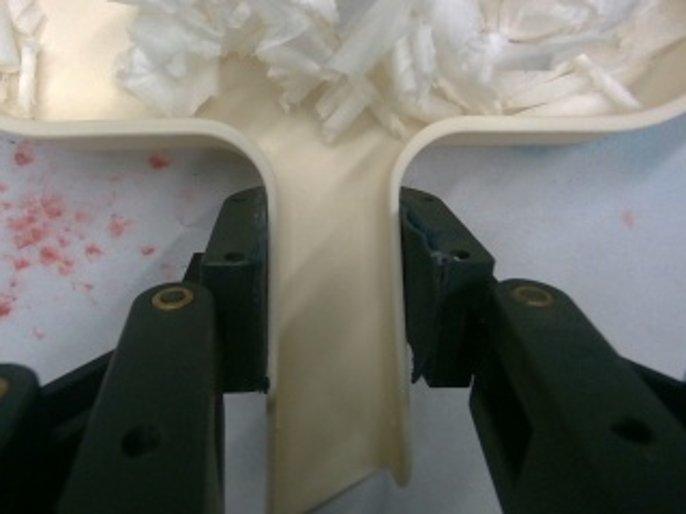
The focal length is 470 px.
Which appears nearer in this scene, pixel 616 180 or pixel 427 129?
pixel 427 129

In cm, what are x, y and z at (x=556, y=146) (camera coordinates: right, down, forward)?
(5.0, -2.6, 11.4)

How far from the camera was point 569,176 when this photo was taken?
0.114 m

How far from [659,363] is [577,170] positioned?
0.049 meters

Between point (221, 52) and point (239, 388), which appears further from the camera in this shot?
point (221, 52)

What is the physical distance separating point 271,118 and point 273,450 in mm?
69

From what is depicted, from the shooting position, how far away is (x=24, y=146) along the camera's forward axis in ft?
0.343

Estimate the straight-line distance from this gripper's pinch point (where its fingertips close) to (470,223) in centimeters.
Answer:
3.5

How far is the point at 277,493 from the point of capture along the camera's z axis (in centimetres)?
9.1

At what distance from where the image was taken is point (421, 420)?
10.8 cm

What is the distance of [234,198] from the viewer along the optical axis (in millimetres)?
90

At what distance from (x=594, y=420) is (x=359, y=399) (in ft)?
0.168

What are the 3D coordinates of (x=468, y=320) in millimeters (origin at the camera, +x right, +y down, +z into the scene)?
(20, 10, 76)

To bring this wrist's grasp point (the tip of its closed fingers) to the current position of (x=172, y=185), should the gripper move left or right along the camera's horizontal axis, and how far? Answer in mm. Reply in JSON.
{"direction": "left", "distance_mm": 36}

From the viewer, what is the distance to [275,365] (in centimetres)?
9.1

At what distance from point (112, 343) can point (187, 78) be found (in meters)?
0.063

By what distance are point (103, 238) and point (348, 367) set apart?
0.211 ft

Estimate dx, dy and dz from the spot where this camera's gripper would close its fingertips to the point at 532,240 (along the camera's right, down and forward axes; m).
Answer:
(0.049, 0.001, 0.005)

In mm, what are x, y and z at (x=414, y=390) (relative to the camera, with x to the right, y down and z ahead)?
(16, 30, 106)

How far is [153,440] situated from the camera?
0.149 ft

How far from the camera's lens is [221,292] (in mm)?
69

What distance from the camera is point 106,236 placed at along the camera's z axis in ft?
0.347

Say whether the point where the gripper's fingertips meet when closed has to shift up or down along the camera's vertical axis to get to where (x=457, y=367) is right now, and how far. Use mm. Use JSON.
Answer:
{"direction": "down", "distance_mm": 23}

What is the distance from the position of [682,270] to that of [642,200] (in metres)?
0.019

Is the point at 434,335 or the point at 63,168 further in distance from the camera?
the point at 63,168
